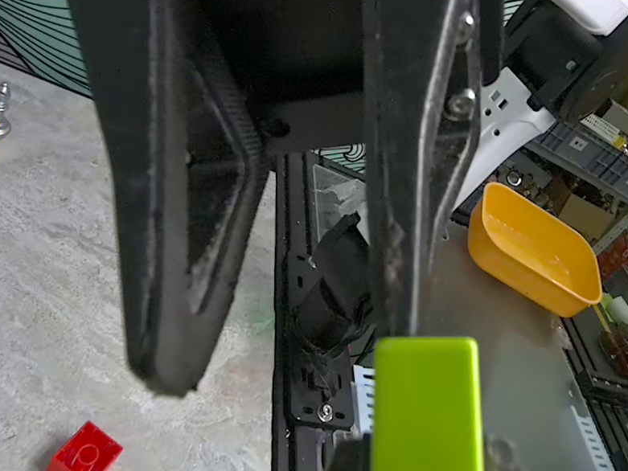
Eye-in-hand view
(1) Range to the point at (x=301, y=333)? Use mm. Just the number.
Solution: 584
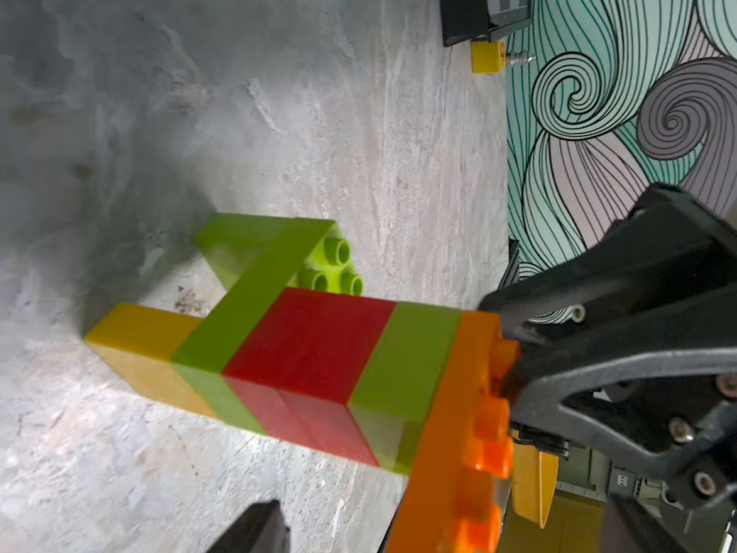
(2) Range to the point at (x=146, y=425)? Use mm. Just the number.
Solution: 168
